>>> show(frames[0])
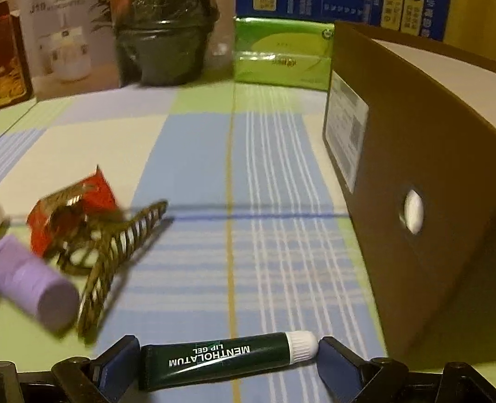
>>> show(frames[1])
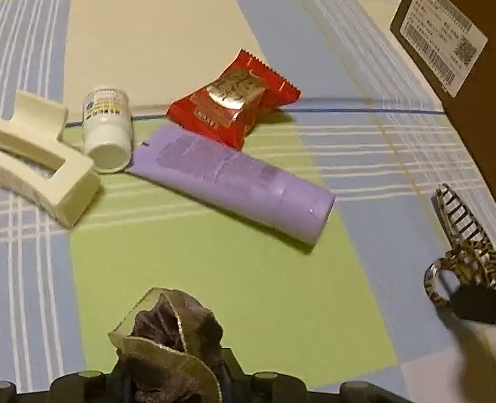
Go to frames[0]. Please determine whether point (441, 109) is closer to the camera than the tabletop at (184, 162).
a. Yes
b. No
a
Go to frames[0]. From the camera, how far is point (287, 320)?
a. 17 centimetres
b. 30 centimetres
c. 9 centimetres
a
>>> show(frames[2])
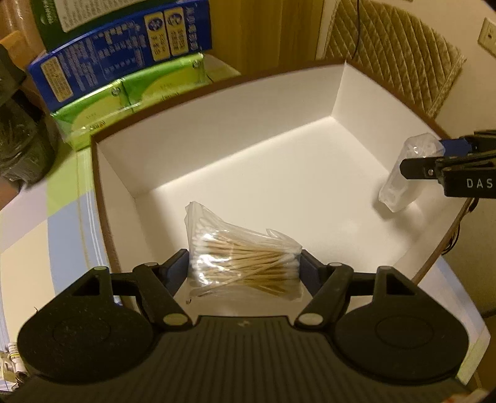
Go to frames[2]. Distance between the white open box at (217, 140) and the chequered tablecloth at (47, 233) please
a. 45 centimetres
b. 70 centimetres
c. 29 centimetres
c
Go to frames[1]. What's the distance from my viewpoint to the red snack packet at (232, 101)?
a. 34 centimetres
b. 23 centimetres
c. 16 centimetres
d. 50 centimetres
b
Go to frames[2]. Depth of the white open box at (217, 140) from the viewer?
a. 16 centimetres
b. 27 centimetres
b
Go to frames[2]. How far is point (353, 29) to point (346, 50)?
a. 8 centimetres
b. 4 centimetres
a
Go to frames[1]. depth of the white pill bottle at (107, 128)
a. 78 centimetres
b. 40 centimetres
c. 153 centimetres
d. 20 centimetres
d
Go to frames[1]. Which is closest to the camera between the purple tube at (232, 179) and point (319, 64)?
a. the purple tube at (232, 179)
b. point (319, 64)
a
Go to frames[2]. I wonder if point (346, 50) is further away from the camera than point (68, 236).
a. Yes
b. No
a
